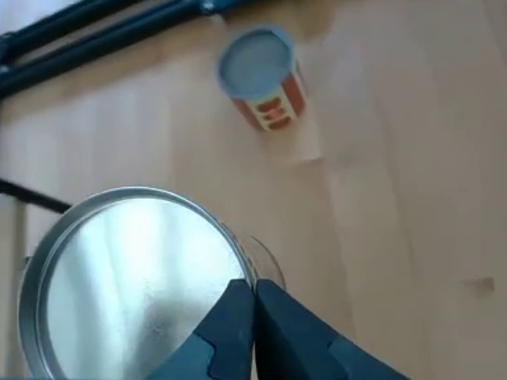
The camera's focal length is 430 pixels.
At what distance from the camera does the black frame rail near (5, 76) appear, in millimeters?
~524 mm
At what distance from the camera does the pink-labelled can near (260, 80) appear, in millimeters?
~335 mm
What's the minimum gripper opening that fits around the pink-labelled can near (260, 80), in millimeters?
~60 mm
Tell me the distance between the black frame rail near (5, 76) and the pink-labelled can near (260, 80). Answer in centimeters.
~35.6 cm
